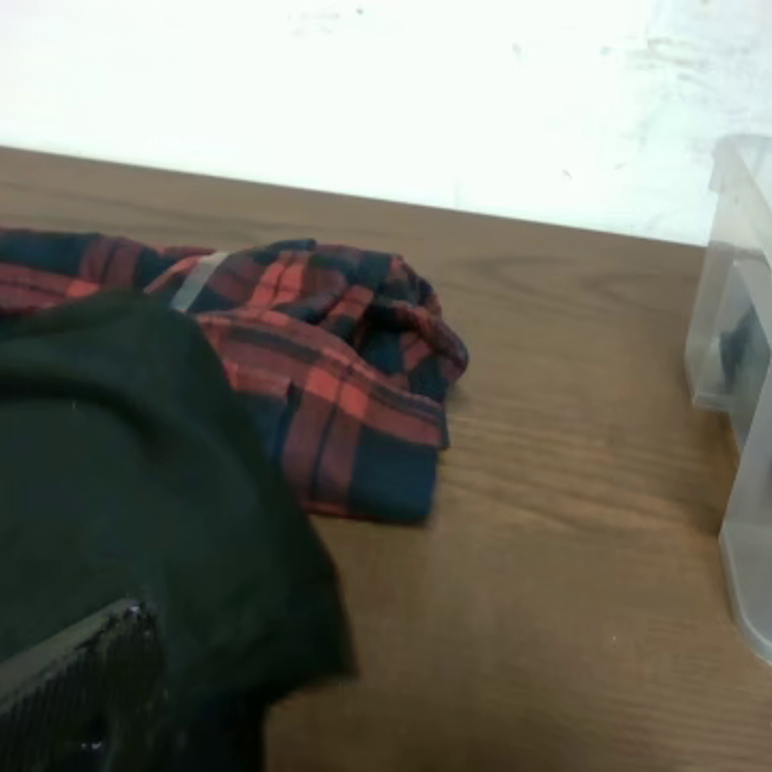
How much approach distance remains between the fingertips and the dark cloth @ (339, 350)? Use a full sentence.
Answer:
The forward distance from the fingertips along the approach axis to the dark cloth @ (339, 350) is 215 millimeters.
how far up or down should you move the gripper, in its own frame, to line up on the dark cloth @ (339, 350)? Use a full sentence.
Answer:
The up/down move of the end effector in its own frame that lines it up with the dark cloth @ (339, 350) is 50 millimeters down.
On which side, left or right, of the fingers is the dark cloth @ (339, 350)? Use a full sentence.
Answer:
Relative to the end effector, the dark cloth @ (339, 350) falls on the left.
